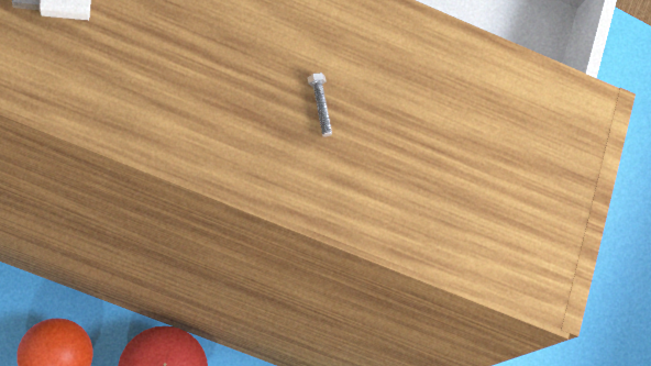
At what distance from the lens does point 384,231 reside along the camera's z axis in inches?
20.79

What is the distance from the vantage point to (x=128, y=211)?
0.59 metres

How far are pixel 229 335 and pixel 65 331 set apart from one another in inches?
5.80

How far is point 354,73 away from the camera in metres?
0.56

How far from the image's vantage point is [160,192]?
0.54 meters

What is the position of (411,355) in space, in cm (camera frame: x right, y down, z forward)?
(6.6, 13.1, 69.8)

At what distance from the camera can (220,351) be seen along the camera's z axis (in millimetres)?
928

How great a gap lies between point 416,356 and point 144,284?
0.24m

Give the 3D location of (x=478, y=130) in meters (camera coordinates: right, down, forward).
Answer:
(0.094, -0.032, 0.560)

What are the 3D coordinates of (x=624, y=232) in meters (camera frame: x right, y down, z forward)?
(0.348, 0.058, 1.060)

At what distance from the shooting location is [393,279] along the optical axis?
539mm

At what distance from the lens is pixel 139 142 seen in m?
0.52

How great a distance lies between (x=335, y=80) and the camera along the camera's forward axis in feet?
1.81

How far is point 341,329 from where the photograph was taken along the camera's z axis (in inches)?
27.40
